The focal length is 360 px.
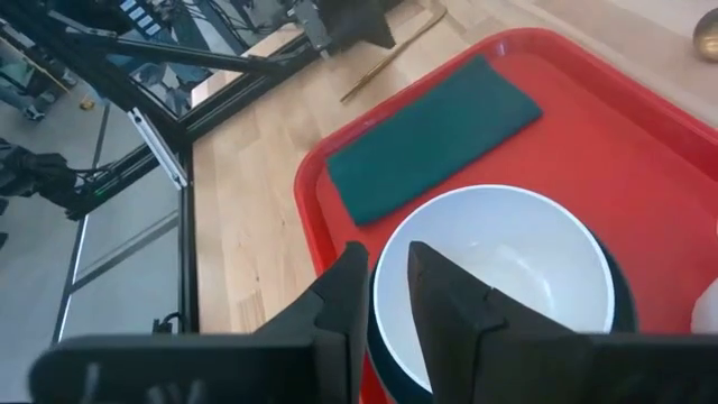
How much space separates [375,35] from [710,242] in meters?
0.38

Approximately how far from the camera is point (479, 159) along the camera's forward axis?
1.268 ft

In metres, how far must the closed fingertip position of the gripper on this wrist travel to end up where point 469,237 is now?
0.20

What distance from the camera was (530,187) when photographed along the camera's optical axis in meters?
0.35

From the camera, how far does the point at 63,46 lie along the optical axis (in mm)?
502

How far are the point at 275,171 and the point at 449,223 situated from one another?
31.1cm

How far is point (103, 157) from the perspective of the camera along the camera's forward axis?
112.93 inches

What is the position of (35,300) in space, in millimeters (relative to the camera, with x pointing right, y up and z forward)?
(-2045, -628, 2266)

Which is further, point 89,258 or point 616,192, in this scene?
point 89,258

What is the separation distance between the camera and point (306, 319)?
0.06 meters

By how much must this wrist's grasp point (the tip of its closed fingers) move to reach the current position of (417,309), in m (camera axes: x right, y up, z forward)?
(0.006, -0.011, -0.010)

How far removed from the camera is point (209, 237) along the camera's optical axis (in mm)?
514

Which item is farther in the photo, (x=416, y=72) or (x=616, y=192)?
(x=416, y=72)

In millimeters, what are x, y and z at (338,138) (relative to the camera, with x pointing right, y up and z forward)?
(-26, 82, 475)

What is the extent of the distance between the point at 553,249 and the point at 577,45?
0.849 feet

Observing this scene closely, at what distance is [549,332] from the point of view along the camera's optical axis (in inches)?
2.30

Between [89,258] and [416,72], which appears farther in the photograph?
[89,258]

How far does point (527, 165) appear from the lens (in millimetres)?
358

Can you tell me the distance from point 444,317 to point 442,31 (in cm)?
53.3

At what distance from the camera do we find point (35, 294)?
7.544ft

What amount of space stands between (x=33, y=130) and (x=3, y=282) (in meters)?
2.30

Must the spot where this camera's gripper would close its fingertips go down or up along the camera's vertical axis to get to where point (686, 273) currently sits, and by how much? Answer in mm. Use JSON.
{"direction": "down", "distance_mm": 34}

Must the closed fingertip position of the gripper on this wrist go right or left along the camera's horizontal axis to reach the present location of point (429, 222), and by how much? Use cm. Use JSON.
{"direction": "right", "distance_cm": 4.7}

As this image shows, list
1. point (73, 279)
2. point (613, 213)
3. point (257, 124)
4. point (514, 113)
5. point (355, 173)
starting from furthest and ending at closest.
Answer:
point (73, 279), point (257, 124), point (355, 173), point (514, 113), point (613, 213)

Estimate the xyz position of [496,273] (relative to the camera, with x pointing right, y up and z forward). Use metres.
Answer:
(0.110, -0.057, 0.287)

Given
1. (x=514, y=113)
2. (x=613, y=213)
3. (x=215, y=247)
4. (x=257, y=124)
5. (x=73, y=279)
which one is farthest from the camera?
(x=73, y=279)

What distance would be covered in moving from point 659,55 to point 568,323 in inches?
12.07
